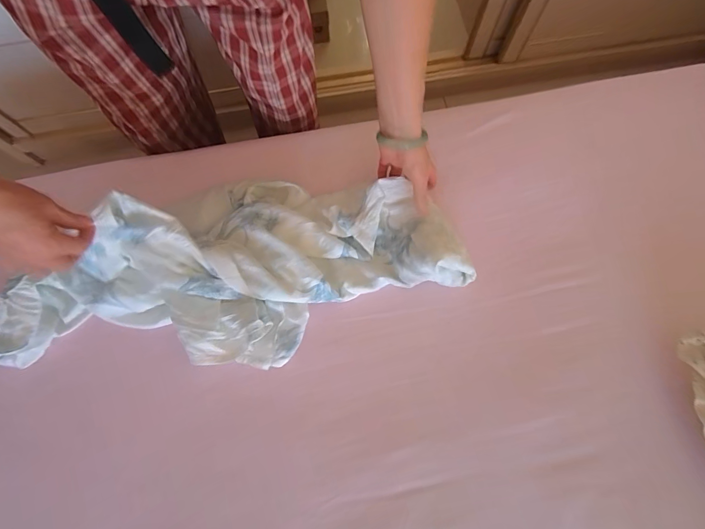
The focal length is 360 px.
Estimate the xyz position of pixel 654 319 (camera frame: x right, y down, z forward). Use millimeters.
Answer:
(453, 82, 538)

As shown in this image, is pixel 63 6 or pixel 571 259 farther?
pixel 571 259

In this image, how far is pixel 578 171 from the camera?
637 millimetres

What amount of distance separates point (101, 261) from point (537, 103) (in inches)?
30.62

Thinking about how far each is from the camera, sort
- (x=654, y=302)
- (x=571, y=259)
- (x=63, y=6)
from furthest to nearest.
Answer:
(x=571, y=259)
(x=654, y=302)
(x=63, y=6)

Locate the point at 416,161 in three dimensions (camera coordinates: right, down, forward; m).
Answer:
(0.085, -0.137, 0.476)

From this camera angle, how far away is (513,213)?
0.675 m

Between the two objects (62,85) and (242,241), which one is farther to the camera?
(62,85)

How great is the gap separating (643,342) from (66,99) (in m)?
1.511

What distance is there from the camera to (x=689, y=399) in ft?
1.608

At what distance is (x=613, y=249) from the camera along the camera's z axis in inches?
23.30

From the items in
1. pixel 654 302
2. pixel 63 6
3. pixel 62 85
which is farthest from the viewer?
pixel 62 85

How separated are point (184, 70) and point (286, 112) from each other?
19.5 centimetres

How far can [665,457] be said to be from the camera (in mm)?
490

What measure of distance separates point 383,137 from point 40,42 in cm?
45.0

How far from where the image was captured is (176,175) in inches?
30.62

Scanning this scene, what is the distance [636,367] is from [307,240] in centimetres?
53.3

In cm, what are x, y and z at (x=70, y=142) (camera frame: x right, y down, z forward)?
(-84.8, -36.8, 107.9)

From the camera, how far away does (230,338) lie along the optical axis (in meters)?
0.517

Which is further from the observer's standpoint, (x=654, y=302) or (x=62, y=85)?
(x=62, y=85)

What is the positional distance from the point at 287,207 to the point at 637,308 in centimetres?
56.8

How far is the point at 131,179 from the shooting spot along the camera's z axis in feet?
2.377

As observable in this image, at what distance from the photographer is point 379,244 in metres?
0.564
